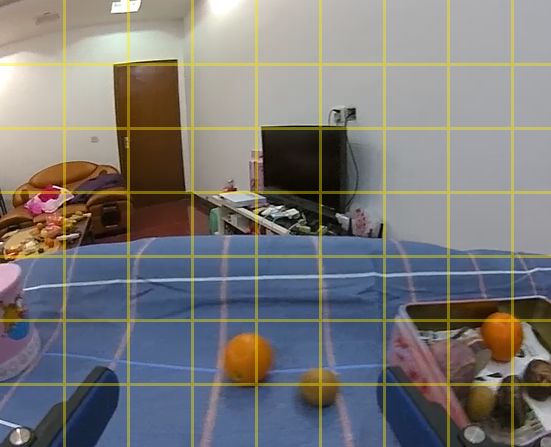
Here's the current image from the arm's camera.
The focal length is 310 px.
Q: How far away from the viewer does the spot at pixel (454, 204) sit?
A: Estimated at 1.15 metres.
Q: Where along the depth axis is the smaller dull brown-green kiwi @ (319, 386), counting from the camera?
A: Approximately 0.18 metres.
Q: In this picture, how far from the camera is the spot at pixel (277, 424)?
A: It's 0.17 metres away.
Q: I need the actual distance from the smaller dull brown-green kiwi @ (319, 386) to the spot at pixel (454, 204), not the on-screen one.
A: Somewhere around 1.23 metres.
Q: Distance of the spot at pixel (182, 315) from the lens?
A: Approximately 0.26 metres.
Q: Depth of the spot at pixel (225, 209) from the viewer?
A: 2.37 metres, roughly.
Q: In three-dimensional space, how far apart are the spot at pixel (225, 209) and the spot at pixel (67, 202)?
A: ~1.89 metres
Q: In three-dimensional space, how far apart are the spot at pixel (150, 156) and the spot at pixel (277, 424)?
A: About 4.38 metres, straight-line.
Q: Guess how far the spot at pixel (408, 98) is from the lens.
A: Close to 1.27 metres.
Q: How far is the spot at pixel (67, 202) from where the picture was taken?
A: About 2.82 metres.
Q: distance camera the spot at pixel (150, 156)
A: Looks like 4.04 metres.
